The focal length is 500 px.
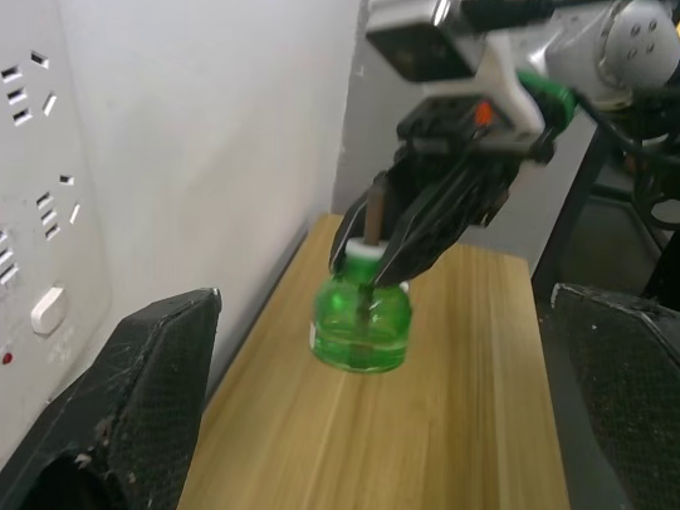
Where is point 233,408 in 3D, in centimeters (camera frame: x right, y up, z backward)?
(-8.1, -11.7, -37.7)

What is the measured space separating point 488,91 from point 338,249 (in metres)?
0.10

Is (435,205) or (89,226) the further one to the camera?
(435,205)

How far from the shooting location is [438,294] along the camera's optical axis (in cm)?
52.1

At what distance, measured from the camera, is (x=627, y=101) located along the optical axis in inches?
11.96

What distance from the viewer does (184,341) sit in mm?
83

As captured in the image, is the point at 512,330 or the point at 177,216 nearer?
the point at 177,216

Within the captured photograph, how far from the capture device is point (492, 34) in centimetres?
19.6

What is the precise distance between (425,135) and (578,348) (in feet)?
0.55

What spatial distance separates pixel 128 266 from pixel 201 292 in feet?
0.59

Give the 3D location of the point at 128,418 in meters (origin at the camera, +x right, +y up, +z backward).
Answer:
(-0.027, -0.021, -0.063)

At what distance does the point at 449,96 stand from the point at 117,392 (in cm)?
21.4

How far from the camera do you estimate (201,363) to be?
0.09 metres

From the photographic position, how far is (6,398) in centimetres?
15.7

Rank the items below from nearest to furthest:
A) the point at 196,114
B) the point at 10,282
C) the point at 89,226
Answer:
the point at 10,282 < the point at 89,226 < the point at 196,114

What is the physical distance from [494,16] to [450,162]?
0.234ft

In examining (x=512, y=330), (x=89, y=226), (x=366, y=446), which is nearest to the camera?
(x=89, y=226)

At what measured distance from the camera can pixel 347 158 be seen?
71.3 centimetres

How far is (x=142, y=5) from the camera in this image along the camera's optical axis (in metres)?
0.22

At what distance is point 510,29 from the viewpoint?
194 millimetres

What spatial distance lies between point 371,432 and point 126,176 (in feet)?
0.82

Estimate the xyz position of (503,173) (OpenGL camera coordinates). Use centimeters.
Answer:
(7.9, 4.0, -24.1)
